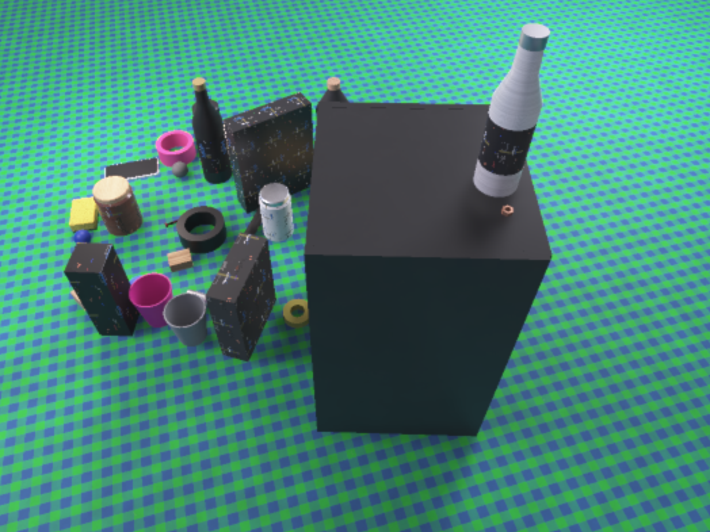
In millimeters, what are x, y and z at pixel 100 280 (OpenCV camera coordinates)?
(-481, 28, 1116)

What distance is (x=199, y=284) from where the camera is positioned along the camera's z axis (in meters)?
1.36

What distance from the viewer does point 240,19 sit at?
81.91 inches

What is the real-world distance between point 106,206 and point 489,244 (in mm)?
970

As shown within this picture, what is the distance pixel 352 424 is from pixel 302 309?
29.5cm

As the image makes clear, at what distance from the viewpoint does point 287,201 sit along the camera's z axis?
1.36m

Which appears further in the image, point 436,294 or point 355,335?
point 355,335

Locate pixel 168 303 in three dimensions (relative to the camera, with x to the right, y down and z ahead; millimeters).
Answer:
(-383, 77, 1217)

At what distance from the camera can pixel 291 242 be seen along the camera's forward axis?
144.2 cm

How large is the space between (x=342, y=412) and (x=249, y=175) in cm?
61.8

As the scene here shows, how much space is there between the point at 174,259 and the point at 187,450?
44.5cm

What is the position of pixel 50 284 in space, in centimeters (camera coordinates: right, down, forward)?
(-70.0, 4.3, 135.3)

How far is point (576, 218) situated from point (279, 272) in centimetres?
75.8

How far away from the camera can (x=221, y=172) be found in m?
1.53

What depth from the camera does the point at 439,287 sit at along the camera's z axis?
2.565ft

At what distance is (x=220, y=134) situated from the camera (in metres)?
1.45

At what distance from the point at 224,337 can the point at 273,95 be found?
2.991 feet

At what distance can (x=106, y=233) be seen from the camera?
1.45 metres

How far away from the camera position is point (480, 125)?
890mm
